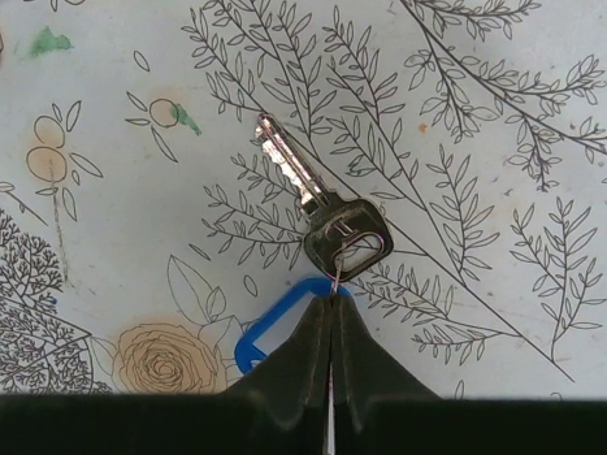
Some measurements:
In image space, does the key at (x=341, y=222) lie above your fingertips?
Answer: yes
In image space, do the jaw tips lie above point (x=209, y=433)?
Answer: yes
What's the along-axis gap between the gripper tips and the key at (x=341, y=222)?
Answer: 1.6 centimeters
